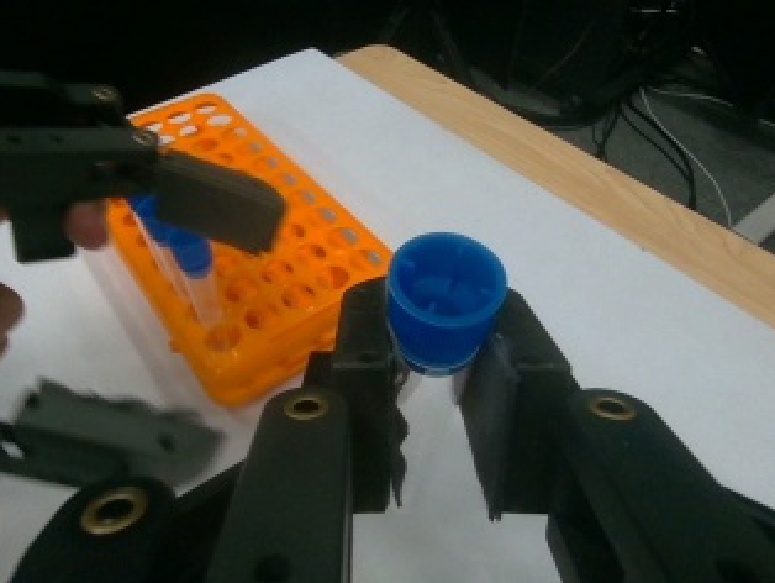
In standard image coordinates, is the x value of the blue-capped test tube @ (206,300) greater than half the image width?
No.

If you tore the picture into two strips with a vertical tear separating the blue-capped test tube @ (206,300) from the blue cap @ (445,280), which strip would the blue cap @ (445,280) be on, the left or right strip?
Right.

